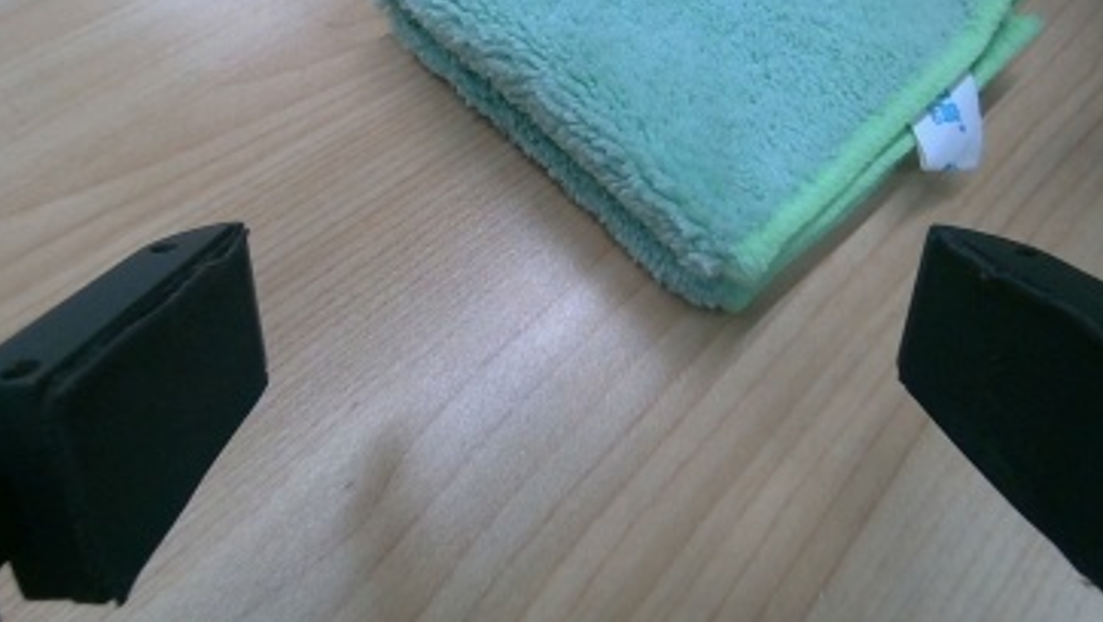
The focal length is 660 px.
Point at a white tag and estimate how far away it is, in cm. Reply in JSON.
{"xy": [949, 126], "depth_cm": 15.2}
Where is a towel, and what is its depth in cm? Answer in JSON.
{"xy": [708, 44], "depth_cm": 16.0}
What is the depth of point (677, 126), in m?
0.146
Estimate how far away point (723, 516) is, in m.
0.129
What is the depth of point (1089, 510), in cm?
6.4
